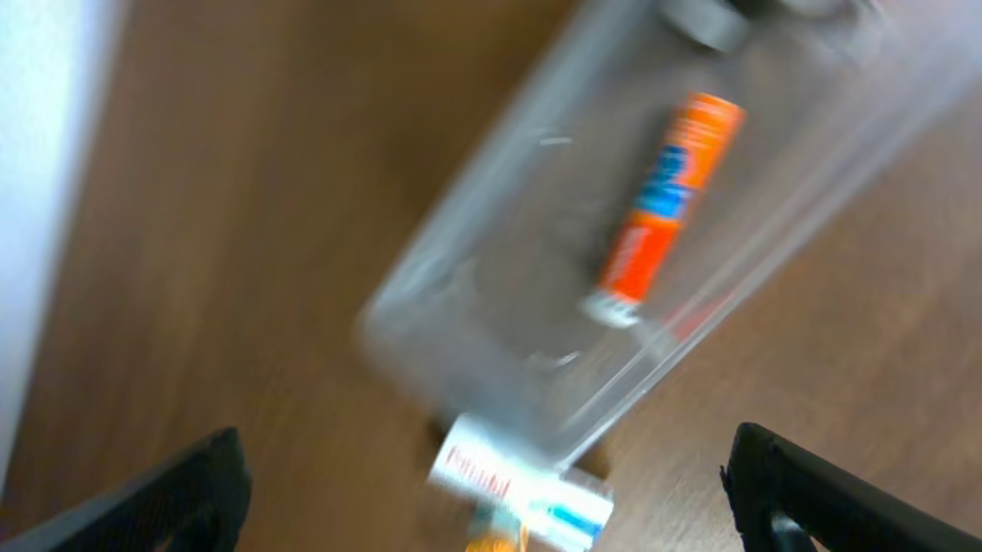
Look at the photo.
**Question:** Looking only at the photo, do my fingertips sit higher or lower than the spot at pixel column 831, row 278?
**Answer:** The fingertips are lower in the photo.

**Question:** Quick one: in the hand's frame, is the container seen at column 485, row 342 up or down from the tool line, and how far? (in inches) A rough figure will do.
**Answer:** It's 5 in down in the gripper's frame.

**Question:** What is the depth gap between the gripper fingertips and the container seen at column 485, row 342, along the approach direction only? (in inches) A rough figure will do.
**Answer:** 9 in from the fingertips.

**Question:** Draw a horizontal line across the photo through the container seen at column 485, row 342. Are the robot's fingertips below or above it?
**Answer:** In the photo, the robot's fingertips are below the container seen at column 485, row 342.

